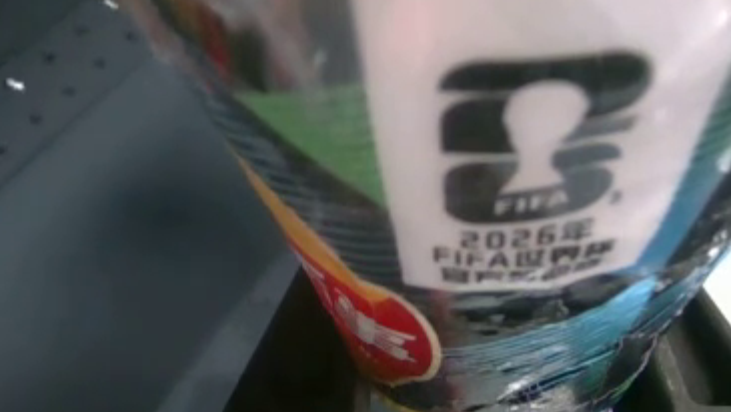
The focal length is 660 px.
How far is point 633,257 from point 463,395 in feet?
0.091

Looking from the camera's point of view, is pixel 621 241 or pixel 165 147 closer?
pixel 621 241

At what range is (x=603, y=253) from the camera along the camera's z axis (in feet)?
0.160

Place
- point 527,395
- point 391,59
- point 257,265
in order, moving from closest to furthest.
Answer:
point 391,59 < point 527,395 < point 257,265

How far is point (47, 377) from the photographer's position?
296 mm

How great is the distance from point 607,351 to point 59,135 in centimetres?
37.6

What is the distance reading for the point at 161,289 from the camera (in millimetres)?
319

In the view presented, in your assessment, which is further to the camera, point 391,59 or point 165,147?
point 165,147

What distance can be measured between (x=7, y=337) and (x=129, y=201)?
8.5 cm

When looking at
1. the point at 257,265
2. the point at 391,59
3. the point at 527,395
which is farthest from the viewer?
the point at 257,265

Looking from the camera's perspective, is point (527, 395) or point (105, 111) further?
point (105, 111)

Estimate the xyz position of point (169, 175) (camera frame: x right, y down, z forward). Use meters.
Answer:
(-0.103, -0.016, 0.361)

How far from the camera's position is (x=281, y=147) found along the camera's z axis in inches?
1.80

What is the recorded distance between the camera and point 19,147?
14.29 inches

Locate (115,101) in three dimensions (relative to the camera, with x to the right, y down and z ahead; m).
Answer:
(-0.143, -0.060, 0.397)

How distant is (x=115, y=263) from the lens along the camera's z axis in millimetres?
330

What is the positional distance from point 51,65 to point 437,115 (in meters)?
0.372

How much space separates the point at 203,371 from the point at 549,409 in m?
0.241

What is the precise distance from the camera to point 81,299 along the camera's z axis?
0.318 meters

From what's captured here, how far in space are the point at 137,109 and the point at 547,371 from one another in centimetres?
36.5

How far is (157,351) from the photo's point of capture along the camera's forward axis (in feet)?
0.984

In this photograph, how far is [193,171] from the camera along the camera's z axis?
0.362 meters

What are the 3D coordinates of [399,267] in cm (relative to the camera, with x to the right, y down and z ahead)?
(0.3, 0.5, 5.1)
